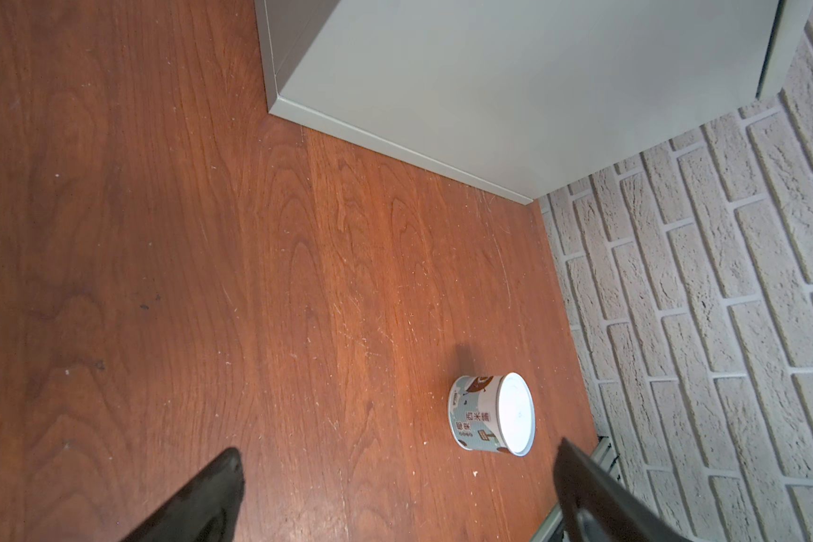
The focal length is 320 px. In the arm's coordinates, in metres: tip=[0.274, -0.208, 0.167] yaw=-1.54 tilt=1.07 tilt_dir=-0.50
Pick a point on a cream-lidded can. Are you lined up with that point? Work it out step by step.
Cream-lidded can: at (491, 403)
Spot straight below the gripper: (228, 442)
Error right in the picture: about 0.222 m
Error up in the picture: about 0.024 m
Picture right, in the arm's axes = (cos(yaw), sin(yaw)) = (cos(-1.54), sin(-1.54)) = (0.031, -1.000)
Picture up, in the arm's axes = (-sin(yaw), cos(yaw)) = (1.000, 0.031)
Move = error right * picture right + error up * picture up = 0.222 * (0.031, -1.000) + 0.024 * (1.000, 0.031) = (0.031, -0.221) m
Goal = tip + move = (0.274, -0.208) + (0.031, -0.221) = (0.305, -0.429) m
Length of the move = sqrt(0.031^2 + (-0.221)^2) = 0.223 m
Lined up (within 0.02 m)? 0.223 >= 0.02, so no
